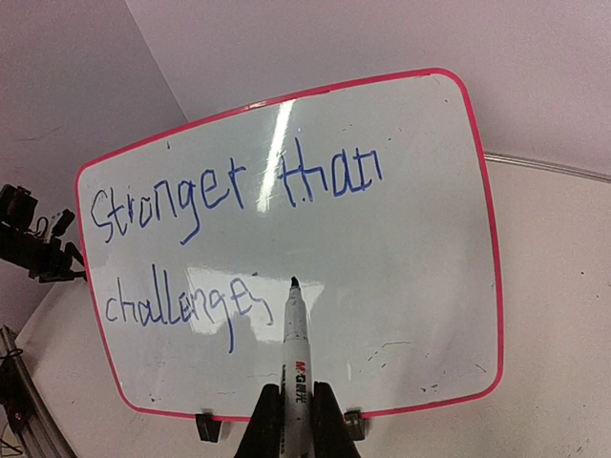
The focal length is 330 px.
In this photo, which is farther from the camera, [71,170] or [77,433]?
[71,170]

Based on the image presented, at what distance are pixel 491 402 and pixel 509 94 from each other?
1.460ft

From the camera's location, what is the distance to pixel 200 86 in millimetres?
777

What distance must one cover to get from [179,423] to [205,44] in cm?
73.9

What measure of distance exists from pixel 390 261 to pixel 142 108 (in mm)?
804

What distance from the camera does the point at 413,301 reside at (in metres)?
0.259

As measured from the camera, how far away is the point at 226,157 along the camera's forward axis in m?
0.283

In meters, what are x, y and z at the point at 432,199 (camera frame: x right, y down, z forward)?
(0.109, -0.024, 0.252)

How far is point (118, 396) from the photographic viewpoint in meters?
0.384

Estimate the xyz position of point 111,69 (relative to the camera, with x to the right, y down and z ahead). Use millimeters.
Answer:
(-475, -406, 673)

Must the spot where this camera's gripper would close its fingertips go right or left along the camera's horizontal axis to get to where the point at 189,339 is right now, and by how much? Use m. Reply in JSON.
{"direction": "left", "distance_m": 0.110}

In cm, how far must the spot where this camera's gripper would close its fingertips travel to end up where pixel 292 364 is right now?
1.0

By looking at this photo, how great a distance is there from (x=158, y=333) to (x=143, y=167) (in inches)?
6.70

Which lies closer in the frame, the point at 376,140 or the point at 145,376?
the point at 376,140

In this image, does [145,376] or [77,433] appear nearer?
[145,376]

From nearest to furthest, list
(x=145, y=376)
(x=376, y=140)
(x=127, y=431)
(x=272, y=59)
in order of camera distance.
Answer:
(x=376, y=140) → (x=145, y=376) → (x=127, y=431) → (x=272, y=59)

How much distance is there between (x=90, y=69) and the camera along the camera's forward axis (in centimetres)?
62.4

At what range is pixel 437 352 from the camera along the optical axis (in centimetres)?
25.6

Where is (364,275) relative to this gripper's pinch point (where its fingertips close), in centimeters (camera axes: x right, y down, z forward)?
(5.2, -1.3, 17.2)

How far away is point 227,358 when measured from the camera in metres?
0.294

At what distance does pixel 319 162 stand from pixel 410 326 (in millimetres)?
159

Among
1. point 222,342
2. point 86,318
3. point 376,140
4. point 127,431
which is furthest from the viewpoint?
point 86,318

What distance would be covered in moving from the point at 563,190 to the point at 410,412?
0.397m

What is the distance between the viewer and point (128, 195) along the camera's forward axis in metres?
0.306

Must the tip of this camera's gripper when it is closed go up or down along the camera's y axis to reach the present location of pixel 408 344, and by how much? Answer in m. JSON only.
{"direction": "down", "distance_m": 0.049}

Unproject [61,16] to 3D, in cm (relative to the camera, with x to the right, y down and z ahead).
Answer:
(-55.2, -49.5, 51.3)

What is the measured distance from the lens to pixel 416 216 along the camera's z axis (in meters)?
0.255
